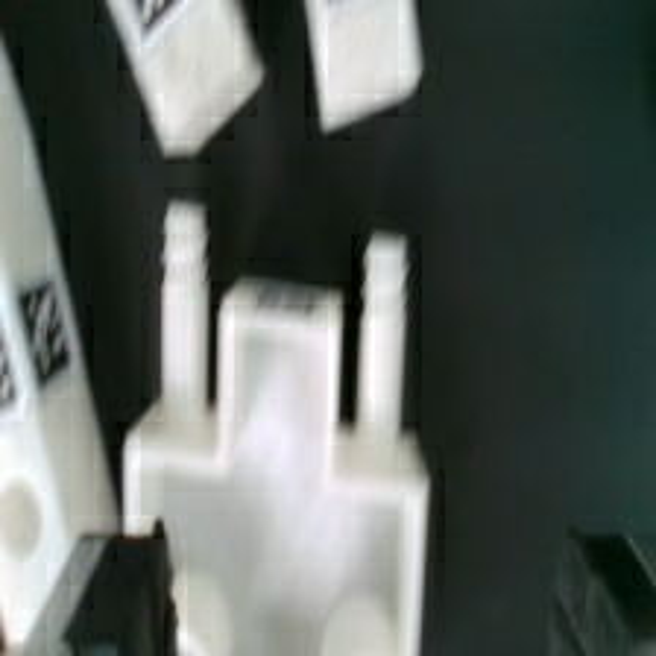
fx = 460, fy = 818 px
Q: Let me know the depth of point x=385, y=60. Reply in plain English.
A: It's 5.6 in away.
Q: camera to point x=625, y=95 distance pls
Reply in plain English.
A: Roughly 6.6 in.
Q: What's the as-the-crow-flies distance from point x=385, y=60 to point x=417, y=364? Reply in plain English.
A: The distance is about 2.7 in.
